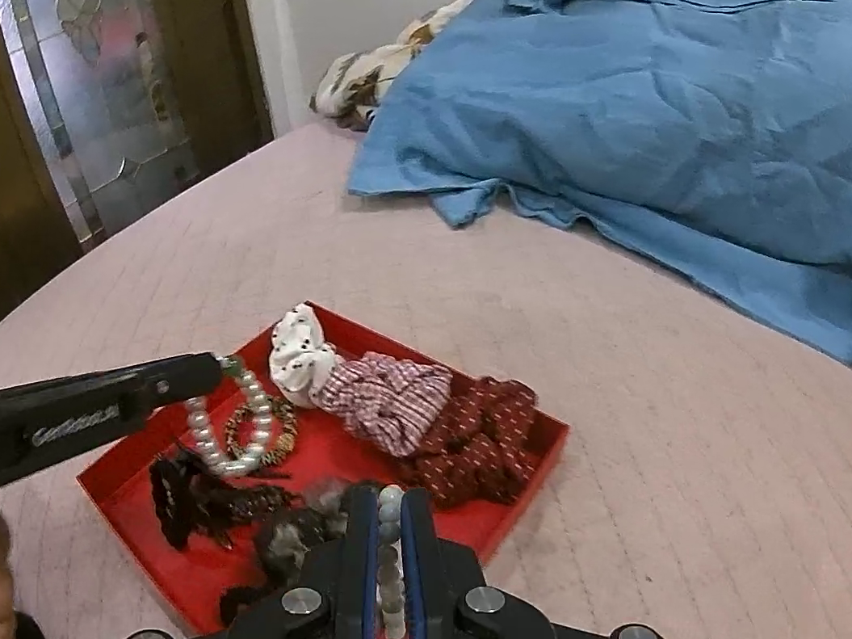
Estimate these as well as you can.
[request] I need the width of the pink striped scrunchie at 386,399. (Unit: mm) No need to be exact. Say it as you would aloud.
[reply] seventy-four millimetres
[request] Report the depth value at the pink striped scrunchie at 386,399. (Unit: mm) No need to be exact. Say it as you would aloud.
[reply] three hundred eight millimetres
